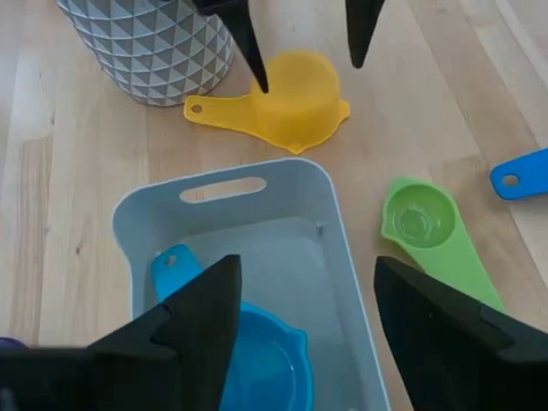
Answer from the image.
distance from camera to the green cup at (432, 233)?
Approx. 0.269 metres
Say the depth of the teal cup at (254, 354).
Approx. 0.253 metres
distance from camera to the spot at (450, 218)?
Approx. 0.265 metres
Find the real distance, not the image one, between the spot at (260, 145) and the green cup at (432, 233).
Approx. 0.161 metres
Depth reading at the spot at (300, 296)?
Approx. 0.273 metres
